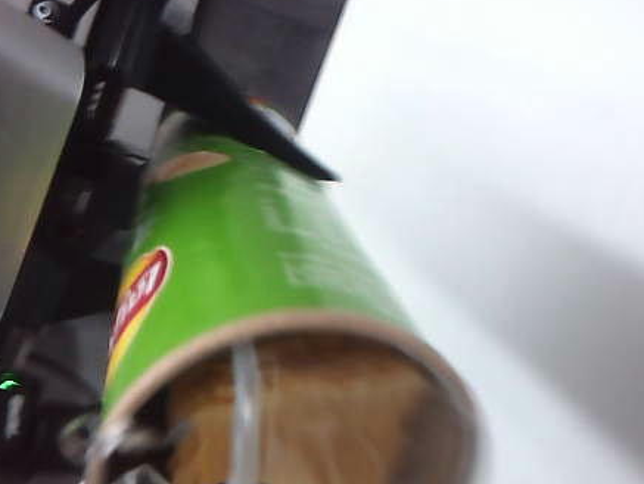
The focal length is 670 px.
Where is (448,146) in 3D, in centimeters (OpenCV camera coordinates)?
(7.4, -5.6, 39.6)

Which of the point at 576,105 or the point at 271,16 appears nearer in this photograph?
the point at 576,105

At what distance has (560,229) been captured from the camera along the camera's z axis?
315 millimetres

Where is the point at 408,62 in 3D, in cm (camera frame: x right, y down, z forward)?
(5.8, -12.0, 44.9)

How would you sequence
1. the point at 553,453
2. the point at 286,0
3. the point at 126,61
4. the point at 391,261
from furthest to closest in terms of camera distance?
the point at 286,0, the point at 391,261, the point at 553,453, the point at 126,61

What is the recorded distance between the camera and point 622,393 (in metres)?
0.272

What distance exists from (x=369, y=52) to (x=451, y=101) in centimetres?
11.9

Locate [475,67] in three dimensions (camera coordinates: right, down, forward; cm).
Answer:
(8.9, -10.1, 39.1)

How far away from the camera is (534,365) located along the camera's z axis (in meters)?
0.311

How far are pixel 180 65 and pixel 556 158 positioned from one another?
0.198 metres

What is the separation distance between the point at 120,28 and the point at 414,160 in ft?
0.825

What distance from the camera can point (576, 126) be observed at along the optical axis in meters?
0.320

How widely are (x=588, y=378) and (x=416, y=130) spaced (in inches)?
7.75

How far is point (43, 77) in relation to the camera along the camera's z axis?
153 millimetres

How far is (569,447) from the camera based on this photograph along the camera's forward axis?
0.287 meters

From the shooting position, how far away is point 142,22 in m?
0.201

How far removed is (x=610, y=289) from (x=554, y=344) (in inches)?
1.40

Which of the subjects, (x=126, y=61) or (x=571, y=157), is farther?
(x=571, y=157)

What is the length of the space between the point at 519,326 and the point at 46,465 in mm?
390

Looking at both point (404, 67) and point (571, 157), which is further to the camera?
point (404, 67)

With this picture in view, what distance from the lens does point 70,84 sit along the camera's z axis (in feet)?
0.522

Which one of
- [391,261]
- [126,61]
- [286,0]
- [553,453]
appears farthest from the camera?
[286,0]

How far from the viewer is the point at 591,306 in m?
0.292
